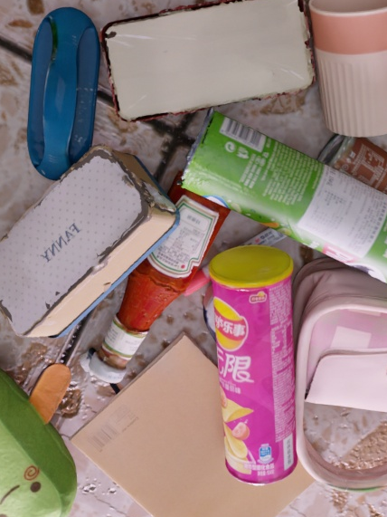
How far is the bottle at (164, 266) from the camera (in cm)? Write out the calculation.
Edges: (200, 196), (106, 382)
Real span across the view ≈ 18.7 cm
Apparent span = √((200 - 106)² + (382 - 196)²) = 208 px
Focal length ≈ 830 px
Distance = focal length · real span / apparent span = 830 · 18.7 / 208 = 74.6 cm
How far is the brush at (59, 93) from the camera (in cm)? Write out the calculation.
Edges: (71, 7), (55, 179)
Real span across the view ≈ 14.3 cm
Apparent span = √((71 - 55)² + (179 - 7)²) = 173 px
Distance = focal length · real span / apparent span = 830 · 14.3 / 173 = 68.6 cm
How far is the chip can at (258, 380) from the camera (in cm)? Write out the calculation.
Edges: (249, 245), (253, 485)
Real span across the view ≈ 21.2 cm
Apparent span = √((253 - 249)² + (485 - 245)²) = 240 px
Distance = focal length · real span / apparent span = 830 · 21.2 / 240 = 73.3 cm
